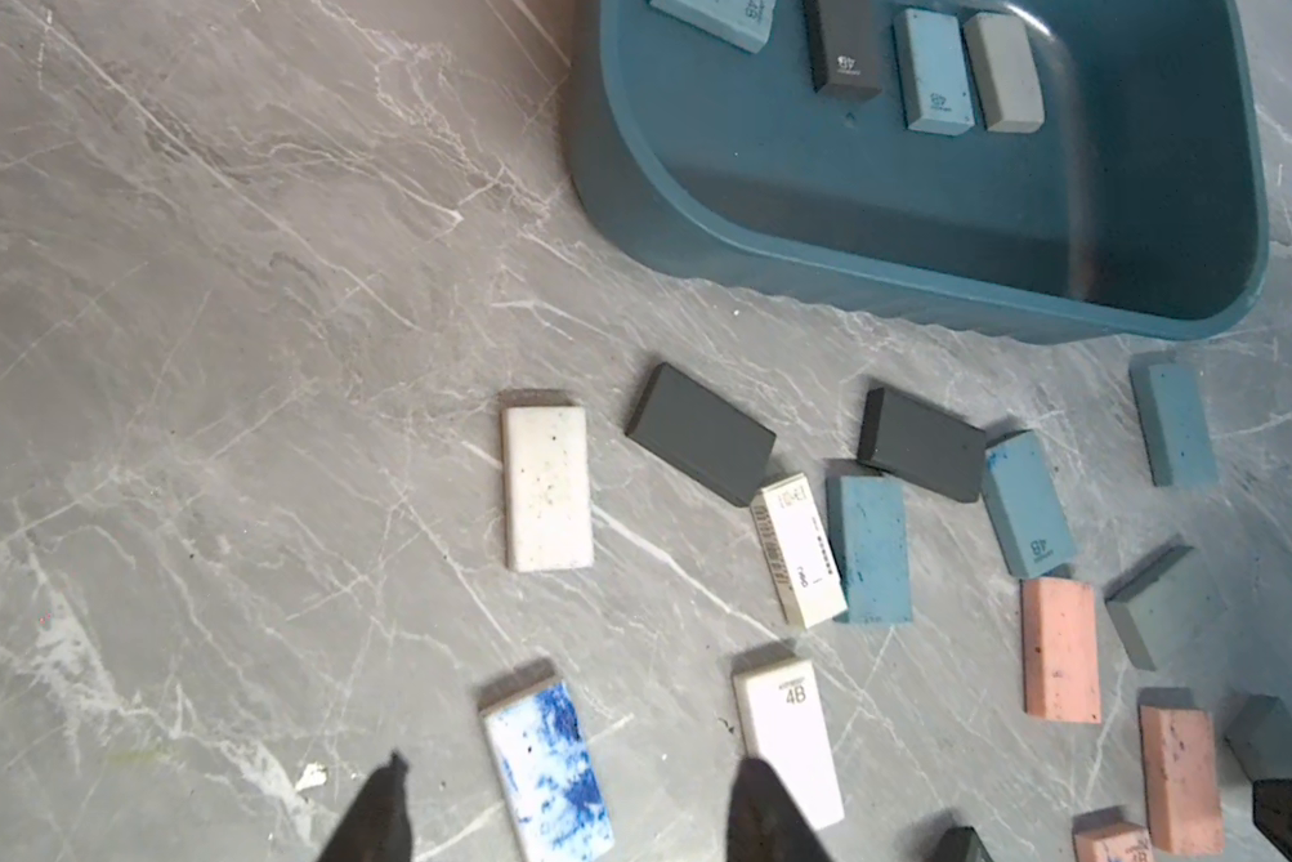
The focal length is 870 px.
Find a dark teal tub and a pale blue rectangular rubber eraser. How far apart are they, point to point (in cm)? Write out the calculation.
Dark teal tub: pixel (1089, 227), depth: about 34.9 cm
Pale blue rectangular rubber eraser: pixel (926, 34), depth: about 33.6 cm
Gap across the image: about 9.9 cm
Depth gap = 34.9 - 33.6 = 1.3 cm
Straight-line distance = sqrt(gap across the image^2 + depth gap^2) = sqrt(9.9^2 + 1.3^2) = 10.0 cm
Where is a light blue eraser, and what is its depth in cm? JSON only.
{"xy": [1184, 464], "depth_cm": 33.6}
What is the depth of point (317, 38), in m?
0.271
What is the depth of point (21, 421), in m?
0.223
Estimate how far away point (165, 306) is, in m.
0.240
